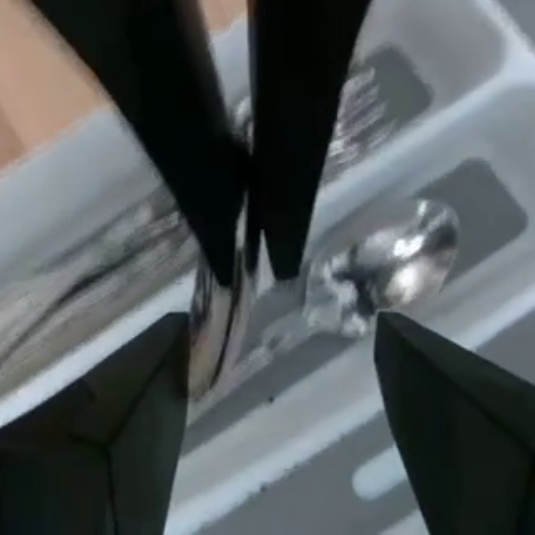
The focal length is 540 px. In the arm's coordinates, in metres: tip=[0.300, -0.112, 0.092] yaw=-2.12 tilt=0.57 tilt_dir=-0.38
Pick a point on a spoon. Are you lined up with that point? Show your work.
Spoon: at (218, 333)
Going straight down, the gripper lands at: (287, 338)
Error right in the image ≈ -0.012 m
Error up in the image ≈ -0.001 m
Image right, in the arm's axes = (cos(yaw), sin(yaw)) = (cos(-2.12), sin(-2.12)) = (-0.522, -0.853)
Image up, in the arm's axes = (-sin(yaw), cos(yaw)) = (0.853, -0.522)
Move = error right · image right + error up · image up = -0.012 · (-0.522, -0.853) + (-0.001) · (0.853, -0.522) = (0.005, 0.011) m
Goal = tip + move = (0.300, -0.112) + (0.005, 0.011) = (0.305, -0.101) m
Length of the move = √(0.005² + 0.011²) = 0.012 m
Lined up (within 0.02 m)? 0.012 < 0.02, so yes
